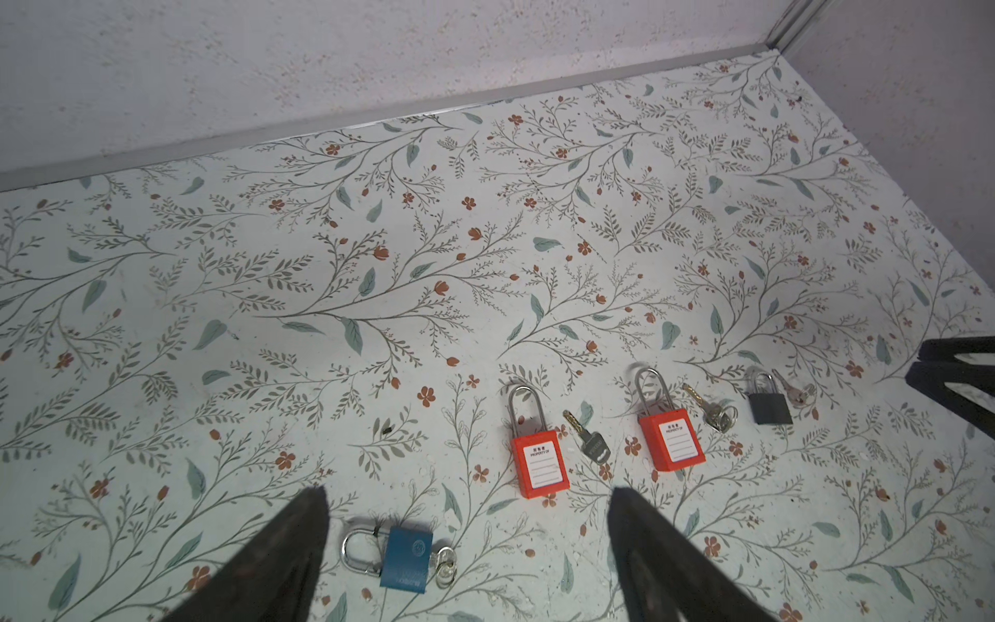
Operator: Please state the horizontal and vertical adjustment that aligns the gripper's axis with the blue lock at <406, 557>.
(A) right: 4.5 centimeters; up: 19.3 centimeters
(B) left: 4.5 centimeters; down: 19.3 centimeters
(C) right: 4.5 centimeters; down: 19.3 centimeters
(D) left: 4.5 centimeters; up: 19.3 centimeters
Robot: B
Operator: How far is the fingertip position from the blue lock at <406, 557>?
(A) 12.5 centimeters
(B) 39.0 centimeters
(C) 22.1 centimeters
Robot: C
